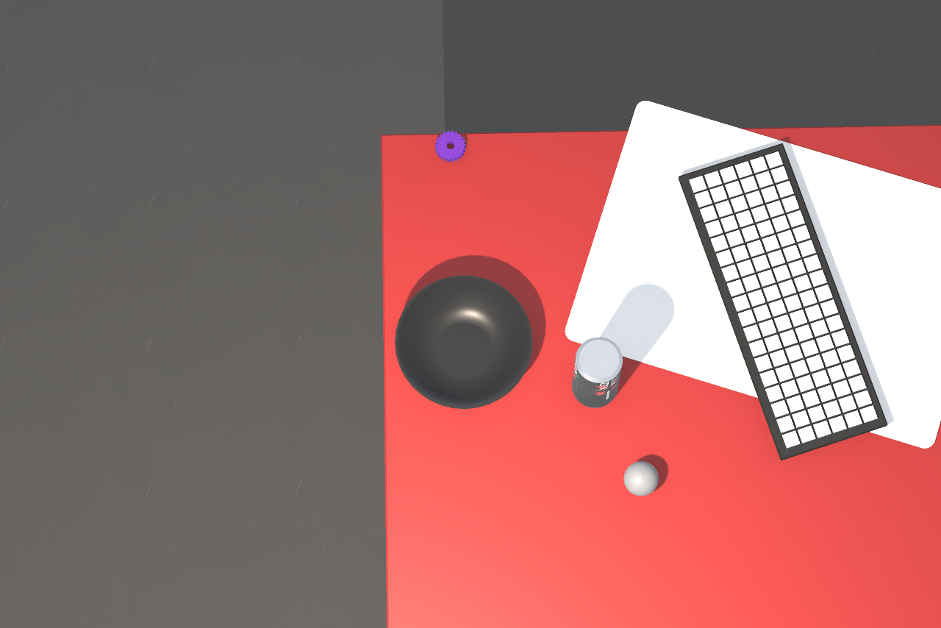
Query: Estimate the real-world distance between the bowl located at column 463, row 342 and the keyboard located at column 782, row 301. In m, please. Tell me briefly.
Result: Looks like 0.37 m.
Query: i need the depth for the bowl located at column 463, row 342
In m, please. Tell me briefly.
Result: Roughly 3.62 m from the viewpoint.
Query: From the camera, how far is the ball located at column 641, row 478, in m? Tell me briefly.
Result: 3.54 m.
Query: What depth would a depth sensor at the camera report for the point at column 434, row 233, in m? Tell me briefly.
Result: I'd say 3.66 m.
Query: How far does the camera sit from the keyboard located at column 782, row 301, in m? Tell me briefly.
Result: The camera is 3.62 m from the keyboard located at column 782, row 301.
